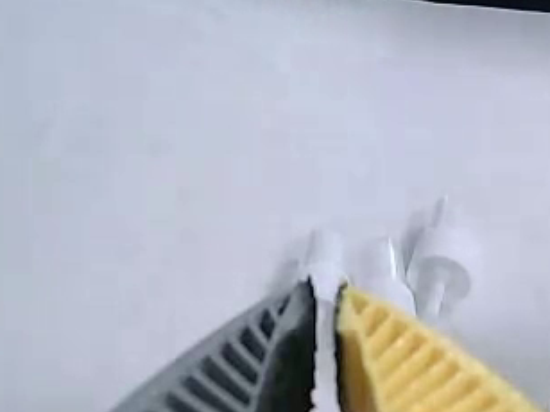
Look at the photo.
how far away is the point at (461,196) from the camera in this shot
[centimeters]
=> ~35.3 cm
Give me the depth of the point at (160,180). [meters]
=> ~0.375 m
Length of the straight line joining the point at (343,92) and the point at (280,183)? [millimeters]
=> ~79 mm
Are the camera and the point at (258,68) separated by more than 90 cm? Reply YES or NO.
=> NO
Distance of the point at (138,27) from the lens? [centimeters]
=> ~48.2 cm
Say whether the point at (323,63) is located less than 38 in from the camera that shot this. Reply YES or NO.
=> YES
